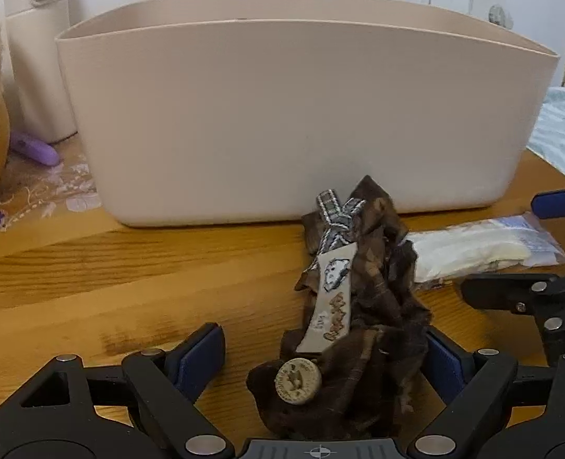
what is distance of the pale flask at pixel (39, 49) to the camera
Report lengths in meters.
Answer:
0.276m
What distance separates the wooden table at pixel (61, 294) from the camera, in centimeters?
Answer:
18.9cm
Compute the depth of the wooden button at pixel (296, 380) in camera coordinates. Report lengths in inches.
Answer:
4.2in
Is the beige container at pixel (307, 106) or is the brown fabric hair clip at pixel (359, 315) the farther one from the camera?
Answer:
the beige container
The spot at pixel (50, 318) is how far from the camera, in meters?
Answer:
0.176m
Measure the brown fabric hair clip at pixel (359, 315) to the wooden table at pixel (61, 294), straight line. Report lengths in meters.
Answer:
0.160m
